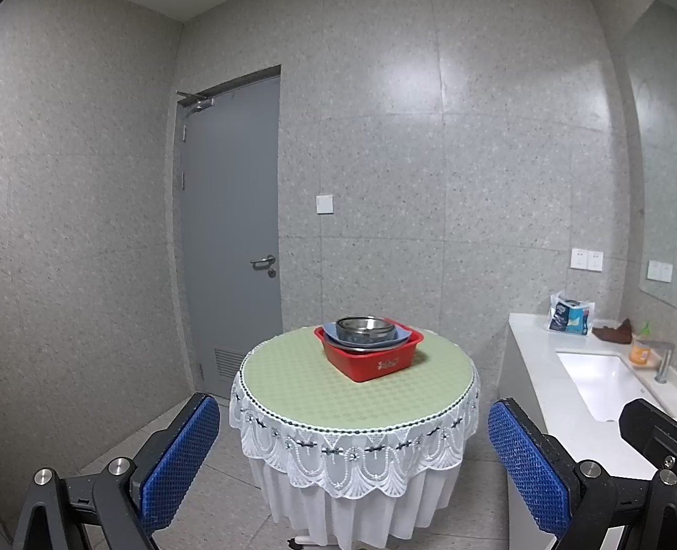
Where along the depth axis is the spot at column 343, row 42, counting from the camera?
126.8 centimeters
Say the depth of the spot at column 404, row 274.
143.4 centimeters
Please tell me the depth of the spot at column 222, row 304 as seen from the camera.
178.0 centimeters
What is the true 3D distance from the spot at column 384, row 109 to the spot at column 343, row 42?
43.0 centimeters
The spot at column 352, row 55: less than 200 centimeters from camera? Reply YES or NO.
YES
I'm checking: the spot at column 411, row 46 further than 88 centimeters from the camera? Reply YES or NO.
YES
